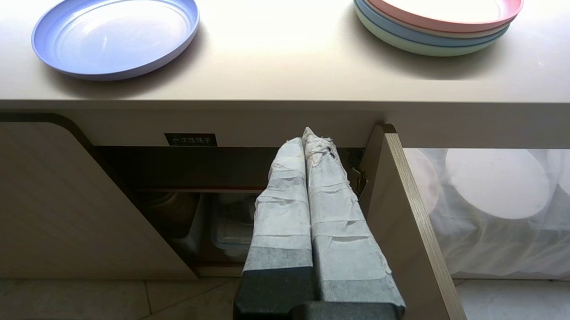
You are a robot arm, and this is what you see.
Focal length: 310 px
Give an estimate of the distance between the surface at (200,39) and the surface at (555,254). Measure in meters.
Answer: 1.001 meters
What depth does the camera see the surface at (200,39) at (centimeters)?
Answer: 38.9 centimeters
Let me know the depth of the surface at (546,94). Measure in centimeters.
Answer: 34.5 centimeters
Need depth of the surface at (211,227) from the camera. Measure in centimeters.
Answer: 87.5 centimeters
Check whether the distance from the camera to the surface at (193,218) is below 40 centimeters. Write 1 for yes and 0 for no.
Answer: 0
